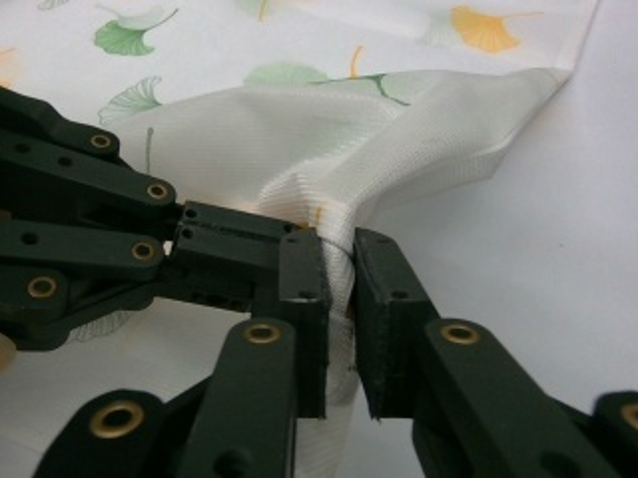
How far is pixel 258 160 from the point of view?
0.157m

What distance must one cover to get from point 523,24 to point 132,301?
0.954 ft

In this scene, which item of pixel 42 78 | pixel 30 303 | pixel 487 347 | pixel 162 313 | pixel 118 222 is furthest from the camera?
pixel 42 78

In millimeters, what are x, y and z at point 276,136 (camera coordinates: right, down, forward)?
(-15, -36, 152)

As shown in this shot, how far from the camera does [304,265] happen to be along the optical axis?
8.5 centimetres

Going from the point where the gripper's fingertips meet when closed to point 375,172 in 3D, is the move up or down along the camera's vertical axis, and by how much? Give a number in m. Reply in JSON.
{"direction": "up", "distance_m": 0.023}

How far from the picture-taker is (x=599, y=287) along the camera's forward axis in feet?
0.574

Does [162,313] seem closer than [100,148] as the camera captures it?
No

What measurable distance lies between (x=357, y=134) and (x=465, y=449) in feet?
0.342

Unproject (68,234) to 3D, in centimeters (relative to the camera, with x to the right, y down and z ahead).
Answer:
(-5.8, -0.1, 9.7)

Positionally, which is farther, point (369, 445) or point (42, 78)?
point (42, 78)

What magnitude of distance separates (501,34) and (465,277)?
0.181 meters

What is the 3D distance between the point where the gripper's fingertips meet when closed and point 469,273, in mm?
88

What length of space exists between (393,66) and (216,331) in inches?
7.37

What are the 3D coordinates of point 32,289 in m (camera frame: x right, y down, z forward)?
(-0.061, 0.011, 0.088)

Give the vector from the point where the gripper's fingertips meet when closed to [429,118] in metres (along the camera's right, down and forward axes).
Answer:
(0.029, -0.041, 0.012)

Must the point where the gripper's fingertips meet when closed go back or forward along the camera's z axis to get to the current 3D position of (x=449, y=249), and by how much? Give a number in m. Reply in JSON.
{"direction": "forward", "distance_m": 0.072}

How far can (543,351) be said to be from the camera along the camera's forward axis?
0.525ft

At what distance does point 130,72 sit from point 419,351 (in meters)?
0.261

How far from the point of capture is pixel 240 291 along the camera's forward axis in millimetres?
96

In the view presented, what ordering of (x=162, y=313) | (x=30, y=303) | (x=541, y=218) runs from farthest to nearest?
(x=541, y=218) → (x=162, y=313) → (x=30, y=303)

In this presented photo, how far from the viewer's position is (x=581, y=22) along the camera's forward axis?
28.0 cm

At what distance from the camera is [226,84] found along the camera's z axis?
25.1 cm

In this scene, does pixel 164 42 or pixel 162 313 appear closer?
pixel 162 313

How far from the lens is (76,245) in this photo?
96 mm

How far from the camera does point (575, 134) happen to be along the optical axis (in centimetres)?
22.4

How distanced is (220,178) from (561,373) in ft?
0.461
